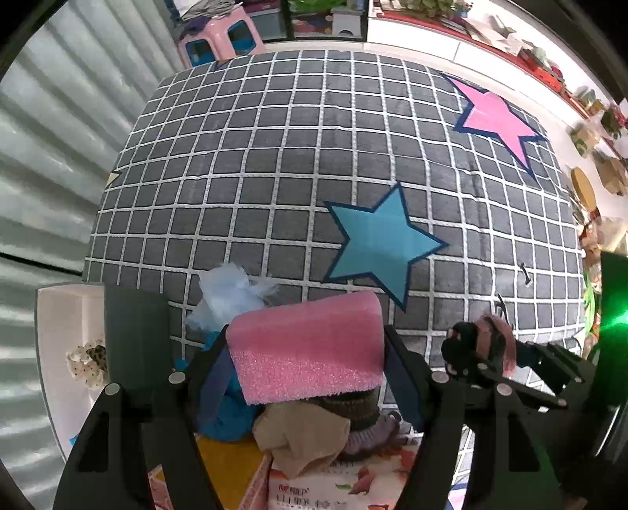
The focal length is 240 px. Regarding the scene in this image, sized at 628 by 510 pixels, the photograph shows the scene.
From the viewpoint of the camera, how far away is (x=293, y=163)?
0.255m

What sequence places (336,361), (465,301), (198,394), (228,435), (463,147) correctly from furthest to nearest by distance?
(463,147) → (465,301) → (228,435) → (336,361) → (198,394)

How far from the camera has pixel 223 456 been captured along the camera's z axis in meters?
0.149

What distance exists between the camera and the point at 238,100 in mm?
282

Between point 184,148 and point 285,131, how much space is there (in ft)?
0.472

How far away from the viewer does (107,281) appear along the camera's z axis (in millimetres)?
252

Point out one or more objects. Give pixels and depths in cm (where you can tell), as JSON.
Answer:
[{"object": "white open box", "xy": [59, 314]}, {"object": "pink printed star", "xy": [496, 117]}, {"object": "pale blue crumpled gauzy cloth", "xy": [227, 294], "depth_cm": 19.3}, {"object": "pink rectangular foam sponge", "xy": [308, 349], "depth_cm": 9.5}, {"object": "blue printed star", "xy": [378, 243], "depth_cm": 23.3}, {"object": "beige folded cloth", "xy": [302, 435], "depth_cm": 16.0}]

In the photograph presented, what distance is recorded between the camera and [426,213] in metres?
0.234

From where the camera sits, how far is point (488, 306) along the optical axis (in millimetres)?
209

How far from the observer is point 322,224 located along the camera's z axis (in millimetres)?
242

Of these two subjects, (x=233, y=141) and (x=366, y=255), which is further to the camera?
(x=233, y=141)

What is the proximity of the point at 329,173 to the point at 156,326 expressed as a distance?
248 millimetres

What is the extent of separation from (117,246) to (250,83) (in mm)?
312

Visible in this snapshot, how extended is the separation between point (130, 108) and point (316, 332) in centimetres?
51.2

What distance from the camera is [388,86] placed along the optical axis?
26.5 cm

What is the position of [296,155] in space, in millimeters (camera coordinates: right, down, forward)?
(-14, -129, 256)

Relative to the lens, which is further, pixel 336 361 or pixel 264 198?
pixel 264 198

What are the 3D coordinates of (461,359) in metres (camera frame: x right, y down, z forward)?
(0.107, 0.064, 0.134)
